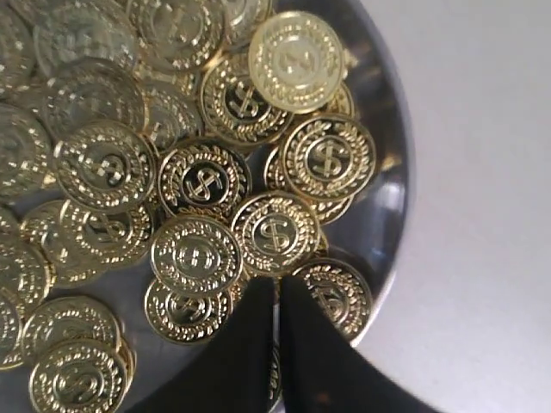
**Question:** Could you estimate how far the spot at pixel (533, 334) is from the camera? No need to be exact. Reply in plain English.
**Answer:** I'd say 185 mm.

**Question:** Could you estimate how far the spot at pixel (306, 51) is from the camera? No need to be exact. Reply in plain English.
**Answer:** I'd say 145 mm.

**Question:** Could you estimate how far the spot at pixel (427, 169) is from the camera? No need to be exact. Reply in plain English.
**Answer:** I'd say 166 mm.

